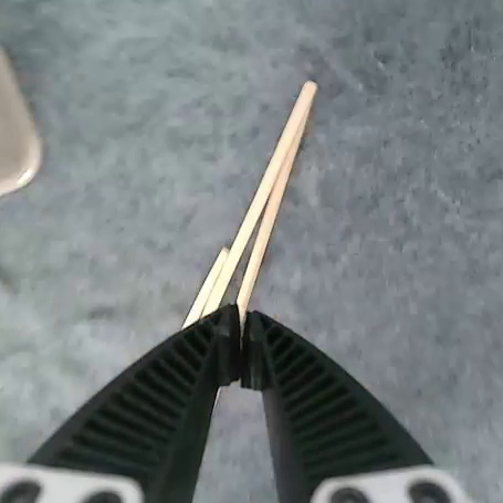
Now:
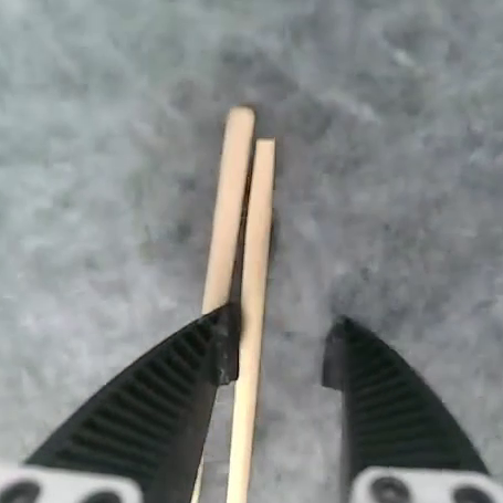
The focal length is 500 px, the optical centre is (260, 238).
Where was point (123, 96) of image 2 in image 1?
[243, 54]
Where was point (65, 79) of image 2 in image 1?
[217, 39]
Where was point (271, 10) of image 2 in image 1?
[326, 30]
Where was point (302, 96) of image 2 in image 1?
[331, 74]
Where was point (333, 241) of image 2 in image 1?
[330, 151]
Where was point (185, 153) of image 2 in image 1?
[266, 89]
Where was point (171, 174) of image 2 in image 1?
[257, 99]
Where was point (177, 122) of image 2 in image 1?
[267, 73]
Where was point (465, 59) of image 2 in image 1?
[409, 73]
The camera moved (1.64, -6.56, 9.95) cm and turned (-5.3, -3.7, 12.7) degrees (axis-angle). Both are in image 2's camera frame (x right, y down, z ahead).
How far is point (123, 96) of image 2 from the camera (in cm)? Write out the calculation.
In image 1: (243, 54)
Lens distortion: small
Corrected for the turn = (243, 54) rotated by (5.3, 3.7, -12.7) degrees = (228, 6)
Disparity in x = 228 - 123 = 105 px
Pixels from centre = 228 - 260 = -32 px
Depth = (focal length * move right - pixels from centre * move ahead) / disparity = (500 * 1.64 - (-32) * 9.95) / 105 = (820 - (-318.4)) / 105 = 1138.4 / 105 = 10.8 cm
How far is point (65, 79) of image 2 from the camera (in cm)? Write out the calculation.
In image 1: (217, 39)
Lens distortion: small
Corrected for the turn = (217, 39) rotated by (5.3, 3.7, -12.7) degrees = (199, -3)
Disparity in x = 199 - 65 = 134 px
Pixels from centre = 199 - 260 = -61 px
Depth = (focal length * move right - pixels from centre * move ahead) / disparity = (500 * 1.64 - (-61) * 9.95) / 134 = (820 - (-606.95)) / 134 = 1426.95 / 134 = 10.6 cm
